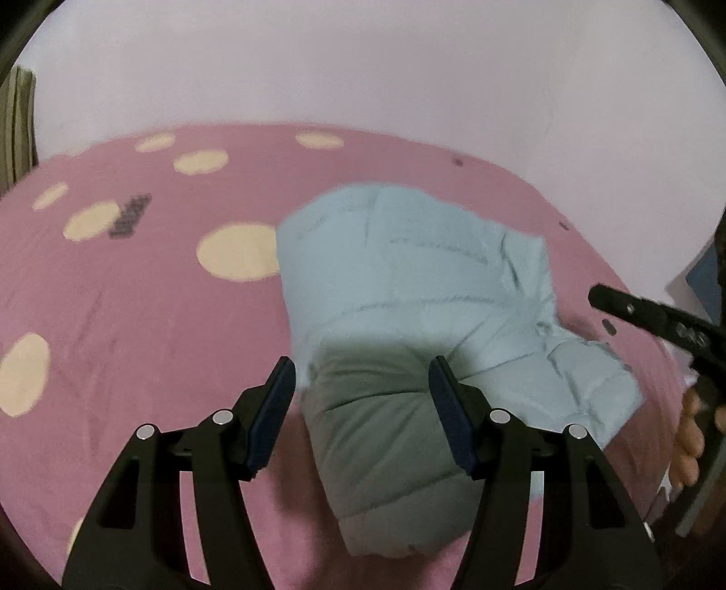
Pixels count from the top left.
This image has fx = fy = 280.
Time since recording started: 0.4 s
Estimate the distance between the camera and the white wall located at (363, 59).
0.520 meters

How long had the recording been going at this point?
0.4 s

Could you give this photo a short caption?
A crumpled pale blue cloth item lies on a pink surface with cream spots.

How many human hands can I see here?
One human hand is visible, at the right edge.

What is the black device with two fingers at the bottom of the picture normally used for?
Gripping and picking things up

